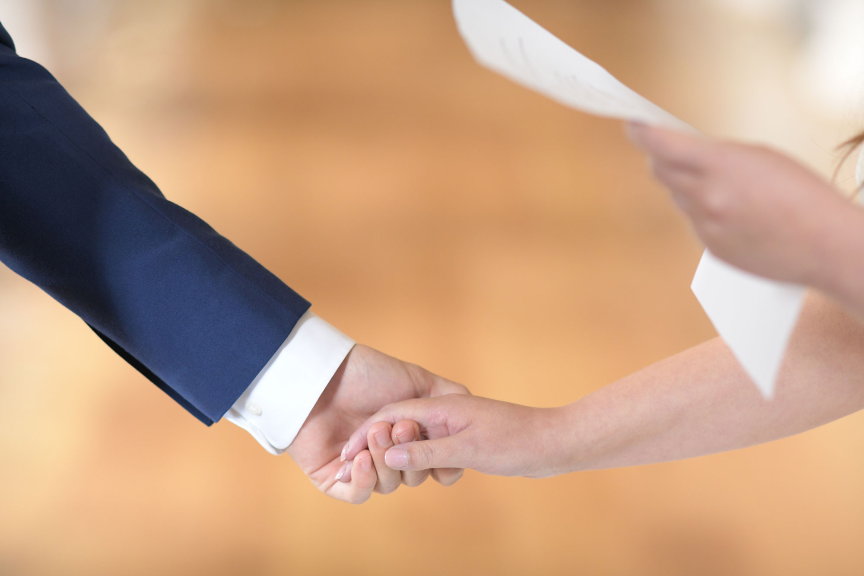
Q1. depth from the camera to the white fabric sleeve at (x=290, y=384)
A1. 605 mm

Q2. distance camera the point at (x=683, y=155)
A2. 343 mm

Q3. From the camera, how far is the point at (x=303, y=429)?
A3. 624 mm

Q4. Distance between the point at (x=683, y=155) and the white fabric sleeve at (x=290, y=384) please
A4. 351 mm

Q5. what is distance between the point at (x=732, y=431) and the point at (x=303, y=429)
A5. 295 mm

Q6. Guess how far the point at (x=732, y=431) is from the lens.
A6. 538 mm

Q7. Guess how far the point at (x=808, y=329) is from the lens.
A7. 506 mm

